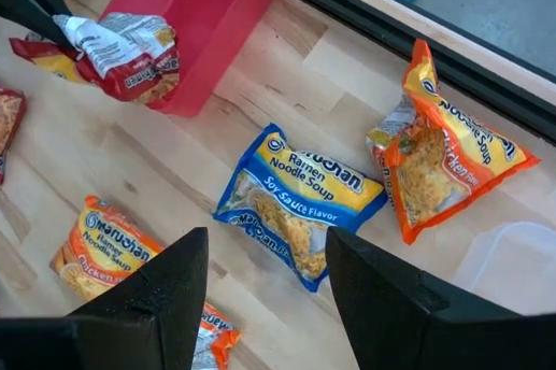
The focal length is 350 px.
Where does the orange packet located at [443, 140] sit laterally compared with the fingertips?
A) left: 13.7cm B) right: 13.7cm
B
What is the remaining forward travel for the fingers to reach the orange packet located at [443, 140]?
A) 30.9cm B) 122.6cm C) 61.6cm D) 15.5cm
D
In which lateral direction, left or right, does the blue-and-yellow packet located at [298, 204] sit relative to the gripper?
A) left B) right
B
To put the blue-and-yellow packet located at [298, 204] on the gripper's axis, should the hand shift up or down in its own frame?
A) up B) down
B
